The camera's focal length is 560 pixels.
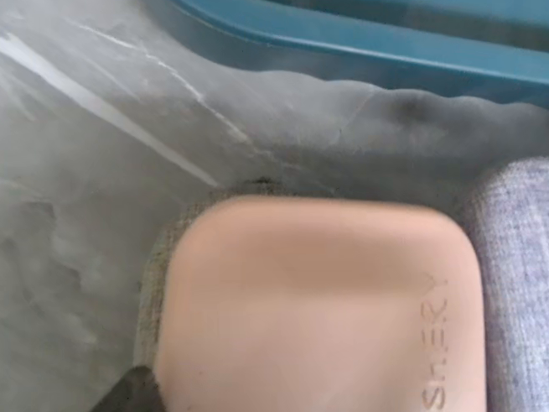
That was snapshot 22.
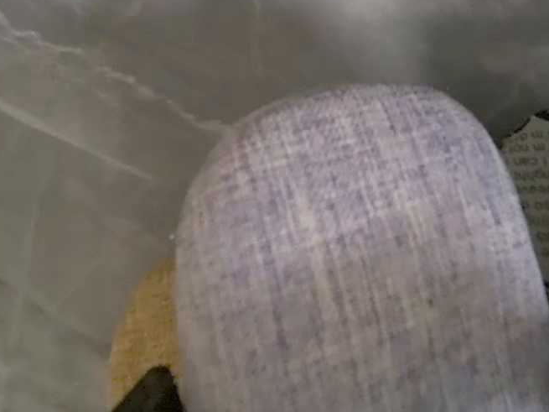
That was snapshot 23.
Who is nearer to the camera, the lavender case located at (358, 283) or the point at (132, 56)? The lavender case located at (358, 283)
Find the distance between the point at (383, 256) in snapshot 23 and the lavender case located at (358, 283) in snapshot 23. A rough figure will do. 5 mm
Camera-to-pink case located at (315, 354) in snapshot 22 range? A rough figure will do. 115 mm
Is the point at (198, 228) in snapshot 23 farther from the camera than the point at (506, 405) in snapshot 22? Nope
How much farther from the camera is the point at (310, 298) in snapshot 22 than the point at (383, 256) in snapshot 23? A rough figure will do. 34 mm
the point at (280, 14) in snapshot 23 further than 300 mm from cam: Nope
